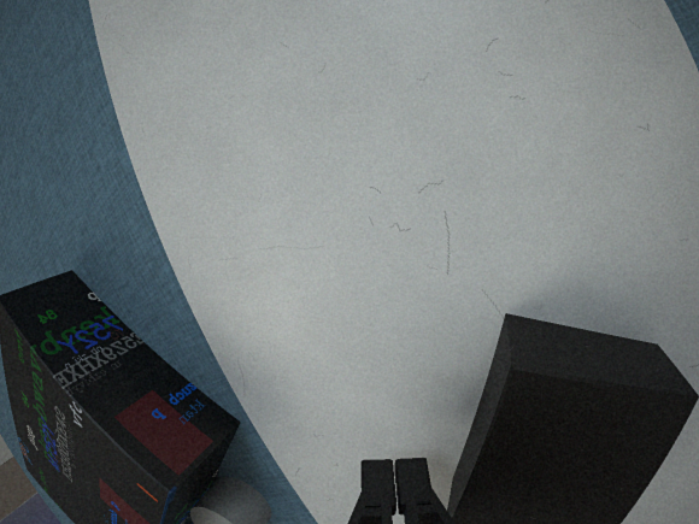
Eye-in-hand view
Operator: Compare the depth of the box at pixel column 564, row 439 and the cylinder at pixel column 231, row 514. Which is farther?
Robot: cylinder
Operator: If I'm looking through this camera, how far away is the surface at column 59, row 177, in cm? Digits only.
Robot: 17.3
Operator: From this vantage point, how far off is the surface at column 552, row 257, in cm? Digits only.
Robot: 10.5
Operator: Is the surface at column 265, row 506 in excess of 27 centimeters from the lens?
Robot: no
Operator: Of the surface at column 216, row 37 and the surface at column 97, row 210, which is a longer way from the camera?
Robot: surface at column 97, row 210
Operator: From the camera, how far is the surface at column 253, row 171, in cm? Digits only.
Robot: 13.0
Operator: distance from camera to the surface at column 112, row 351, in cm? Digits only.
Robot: 15.8
